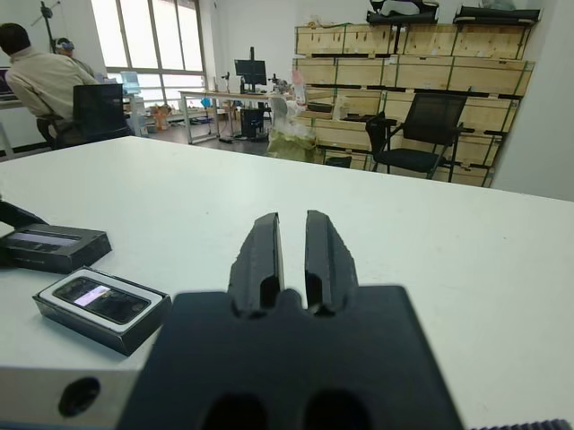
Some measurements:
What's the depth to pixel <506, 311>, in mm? Pixel <506, 311> sits about 251 mm away.
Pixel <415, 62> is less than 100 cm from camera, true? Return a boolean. false
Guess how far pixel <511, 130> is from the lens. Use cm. I'd say 206.1 cm.
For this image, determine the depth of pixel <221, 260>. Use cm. 31.1 cm from the camera.
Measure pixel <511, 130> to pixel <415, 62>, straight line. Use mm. It's about 958 mm.
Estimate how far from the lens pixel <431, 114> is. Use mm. Maybe 2148 mm.
